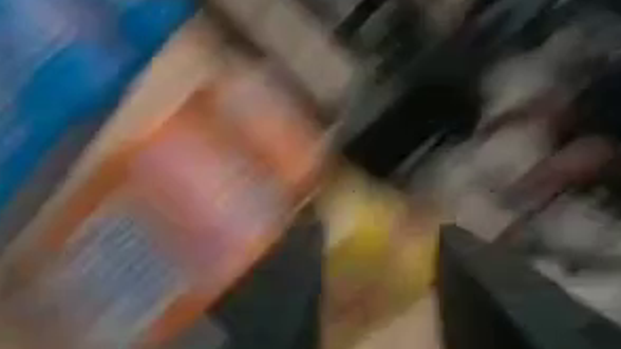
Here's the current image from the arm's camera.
<question>Please tell me the depth of the point at (77, 286) as seen from the camera.</question>
<answer>Close to 300 mm.</answer>
<question>What is the direct line distance between the point at (208, 242) and the point at (205, 89)?</question>
<answer>Straight line: 97 mm.</answer>
<question>What is the distance between the point at (77, 286) and the point at (7, 123), measured point to point?</question>
<answer>The distance is about 76 mm.</answer>
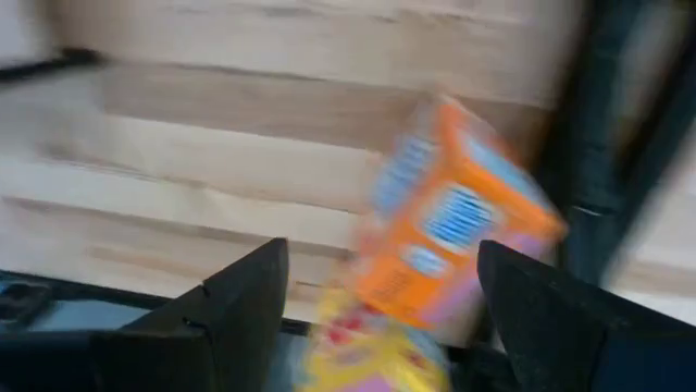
<question>Please tell me the depth of the point at (584, 115) as seen from the camera.</question>
<answer>Close to 182 mm.</answer>
<question>What is the direct line distance between the point at (414, 173) and the point at (512, 328)?</question>
<answer>Straight line: 77 mm.</answer>
<question>What is the distance between the point at (460, 120) and the point at (584, 115), measured point to point?</question>
<answer>The distance is about 67 mm.</answer>
